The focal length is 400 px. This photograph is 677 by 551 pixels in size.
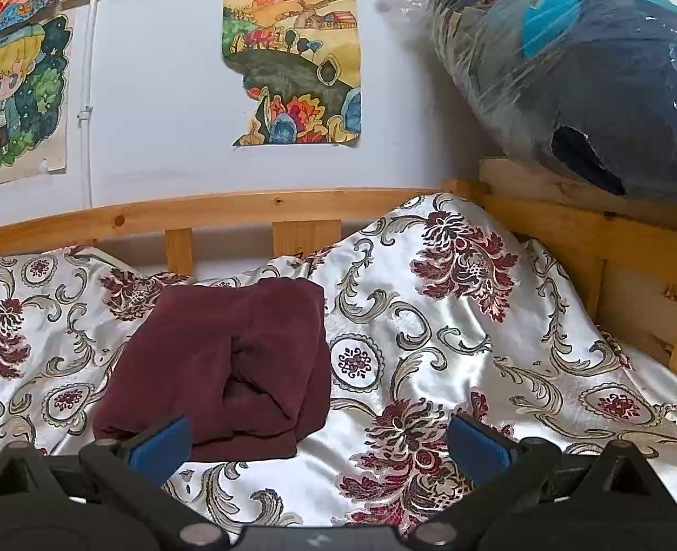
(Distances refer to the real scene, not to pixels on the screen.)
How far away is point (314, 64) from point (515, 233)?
0.472m

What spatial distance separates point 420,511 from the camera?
0.790 ft

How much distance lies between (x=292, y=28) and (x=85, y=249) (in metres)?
0.564

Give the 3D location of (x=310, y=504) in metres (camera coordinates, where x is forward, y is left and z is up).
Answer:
(0.260, 0.019, -0.167)

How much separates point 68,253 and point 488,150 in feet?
2.749

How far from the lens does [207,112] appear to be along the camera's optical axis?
683 mm

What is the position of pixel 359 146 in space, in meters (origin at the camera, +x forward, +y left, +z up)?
(0.742, -0.041, 0.248)

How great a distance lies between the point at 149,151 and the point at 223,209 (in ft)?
0.668

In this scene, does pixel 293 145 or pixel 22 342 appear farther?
pixel 293 145

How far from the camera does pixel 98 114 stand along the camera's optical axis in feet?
2.097

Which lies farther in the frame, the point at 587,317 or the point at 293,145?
the point at 293,145

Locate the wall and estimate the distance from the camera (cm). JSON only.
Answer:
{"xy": [153, 108], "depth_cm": 66.1}

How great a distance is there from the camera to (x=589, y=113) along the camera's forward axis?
318mm

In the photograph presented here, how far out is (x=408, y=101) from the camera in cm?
73.5

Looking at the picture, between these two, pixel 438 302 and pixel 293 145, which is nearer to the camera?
pixel 438 302

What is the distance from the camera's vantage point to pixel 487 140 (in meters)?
0.773

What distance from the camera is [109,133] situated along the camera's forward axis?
65.3 cm

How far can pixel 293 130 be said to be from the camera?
717 millimetres
